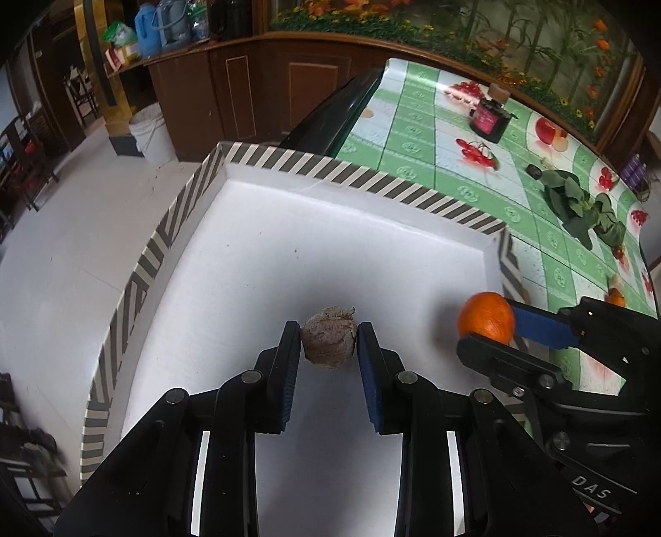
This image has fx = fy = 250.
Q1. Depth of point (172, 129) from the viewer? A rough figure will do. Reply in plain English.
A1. The depth is 1117 mm.

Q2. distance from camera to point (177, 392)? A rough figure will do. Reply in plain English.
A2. 66 mm.

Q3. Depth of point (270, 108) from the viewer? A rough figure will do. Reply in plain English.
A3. Roughly 1115 mm.

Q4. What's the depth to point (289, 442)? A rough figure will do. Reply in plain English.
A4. Approximately 111 mm.

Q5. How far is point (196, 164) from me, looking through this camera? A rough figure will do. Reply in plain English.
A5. I'd estimate 1328 mm.

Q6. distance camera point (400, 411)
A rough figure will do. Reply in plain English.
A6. It's about 70 mm away.

